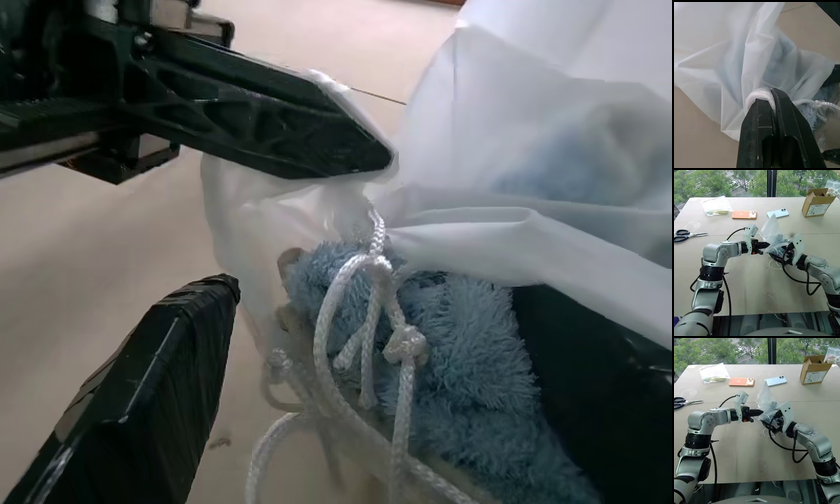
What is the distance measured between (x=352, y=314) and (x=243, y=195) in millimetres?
49

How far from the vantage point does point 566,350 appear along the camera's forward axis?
7.4 cm

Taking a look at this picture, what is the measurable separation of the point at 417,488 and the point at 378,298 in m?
0.038

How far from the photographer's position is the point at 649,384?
0.061m

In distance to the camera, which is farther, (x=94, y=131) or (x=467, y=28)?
(x=467, y=28)

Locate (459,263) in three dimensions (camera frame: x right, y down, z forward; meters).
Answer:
(0.027, 0.003, 0.088)

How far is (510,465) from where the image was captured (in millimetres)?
76

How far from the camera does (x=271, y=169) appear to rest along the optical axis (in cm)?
11.2

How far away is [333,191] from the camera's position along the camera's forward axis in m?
0.113

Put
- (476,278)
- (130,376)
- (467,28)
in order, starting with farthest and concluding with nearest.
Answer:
(467,28), (476,278), (130,376)

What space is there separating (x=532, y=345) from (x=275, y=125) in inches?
3.07

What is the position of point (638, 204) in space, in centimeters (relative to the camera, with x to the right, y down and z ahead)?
(6.9, -1.1, 9.3)

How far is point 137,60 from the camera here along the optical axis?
0.101 meters

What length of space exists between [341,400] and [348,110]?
7.0cm

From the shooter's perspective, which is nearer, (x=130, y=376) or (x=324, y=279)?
(x=130, y=376)

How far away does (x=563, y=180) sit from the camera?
3.90 inches

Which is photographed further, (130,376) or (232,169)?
(232,169)

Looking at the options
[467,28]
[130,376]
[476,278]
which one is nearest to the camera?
[130,376]

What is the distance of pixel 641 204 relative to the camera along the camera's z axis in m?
0.093

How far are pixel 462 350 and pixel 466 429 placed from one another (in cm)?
1.5

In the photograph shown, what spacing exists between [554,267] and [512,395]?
0.026 meters

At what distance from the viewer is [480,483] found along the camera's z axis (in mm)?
78

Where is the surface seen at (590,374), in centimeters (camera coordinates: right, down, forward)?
(4.3, 2.1, 7.0)
